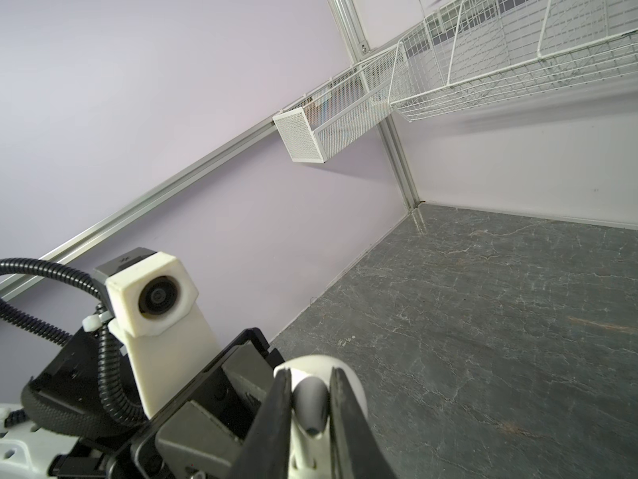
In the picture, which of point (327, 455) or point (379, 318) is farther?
point (379, 318)

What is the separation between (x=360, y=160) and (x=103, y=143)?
0.570m

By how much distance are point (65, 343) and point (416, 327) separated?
462 millimetres

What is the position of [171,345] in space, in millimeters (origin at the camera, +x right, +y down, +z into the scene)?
(-84, 56, 152)

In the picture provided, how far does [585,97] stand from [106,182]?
0.801 m

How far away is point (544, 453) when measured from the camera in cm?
29.5

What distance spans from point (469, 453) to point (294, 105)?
0.624 metres

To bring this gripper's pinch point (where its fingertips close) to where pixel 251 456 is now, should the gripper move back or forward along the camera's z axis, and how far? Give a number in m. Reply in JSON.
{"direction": "back", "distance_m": 0.036}

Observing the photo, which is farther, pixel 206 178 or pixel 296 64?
pixel 296 64

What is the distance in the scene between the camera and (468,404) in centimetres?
35.7

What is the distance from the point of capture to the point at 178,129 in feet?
1.676

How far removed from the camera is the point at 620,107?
1.287 feet

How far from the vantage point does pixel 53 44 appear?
40.7 cm

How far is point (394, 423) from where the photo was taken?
0.379 metres

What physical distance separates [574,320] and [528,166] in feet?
0.948

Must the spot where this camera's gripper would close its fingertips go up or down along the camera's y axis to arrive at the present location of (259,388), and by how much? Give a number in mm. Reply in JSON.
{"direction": "down", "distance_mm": 24}

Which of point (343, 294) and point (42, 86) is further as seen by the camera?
point (343, 294)

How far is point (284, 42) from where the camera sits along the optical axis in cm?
58.2

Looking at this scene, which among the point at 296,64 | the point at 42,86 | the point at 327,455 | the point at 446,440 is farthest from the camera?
the point at 296,64

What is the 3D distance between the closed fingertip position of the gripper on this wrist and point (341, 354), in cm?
44.2

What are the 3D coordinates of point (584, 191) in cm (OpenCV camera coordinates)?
(46.2, -8.0, 48.3)

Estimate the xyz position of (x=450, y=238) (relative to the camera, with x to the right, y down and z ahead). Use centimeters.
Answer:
(29.4, -0.4, 61.3)

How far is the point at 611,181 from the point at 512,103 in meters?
0.193

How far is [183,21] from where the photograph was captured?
0.485 m

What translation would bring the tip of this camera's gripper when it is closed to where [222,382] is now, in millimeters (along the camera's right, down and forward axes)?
(-53, 32, 64)

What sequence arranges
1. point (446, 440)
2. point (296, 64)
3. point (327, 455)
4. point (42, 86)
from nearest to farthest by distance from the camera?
point (327, 455), point (446, 440), point (42, 86), point (296, 64)

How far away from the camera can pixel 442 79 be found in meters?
0.527
